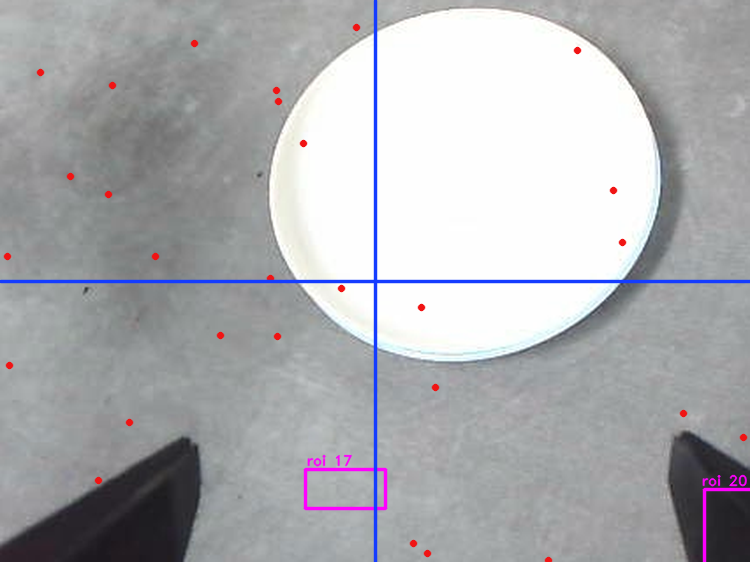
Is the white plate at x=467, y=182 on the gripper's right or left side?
Right.
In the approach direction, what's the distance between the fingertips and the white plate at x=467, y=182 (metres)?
Around 0.327 meters.
